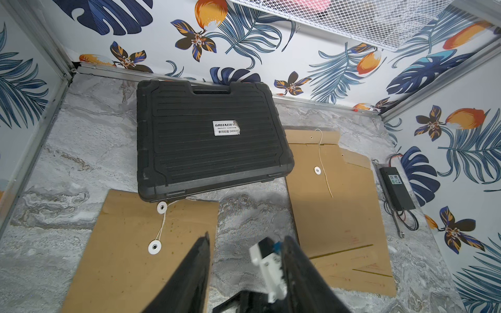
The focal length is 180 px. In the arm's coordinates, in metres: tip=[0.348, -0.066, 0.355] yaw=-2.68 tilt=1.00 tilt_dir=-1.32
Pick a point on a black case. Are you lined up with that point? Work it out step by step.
Black case: at (190, 161)
Spot straight below the gripper: (200, 249)
Error right in the image ≈ -0.044 m
Error up in the image ≈ 0.156 m
Image right, in the arm's axes = (cos(yaw), sin(yaw)) = (cos(-2.68), sin(-2.68)) = (-0.895, -0.445)
Image up, in the arm's axes = (-sin(yaw), cos(yaw)) = (0.445, -0.895)
Move = error right × image right + error up × image up = -0.044 × (-0.895, -0.445) + 0.156 × (0.445, -0.895) = (0.109, -0.120) m
Target = tip + move = (0.348, -0.066) + (0.109, -0.120) = (0.457, -0.186) m
Distance to move = √(0.109² + (-0.120)²) = 0.162 m
Lined up (within 0.02 m)? 0.162 ≥ 0.02, so no
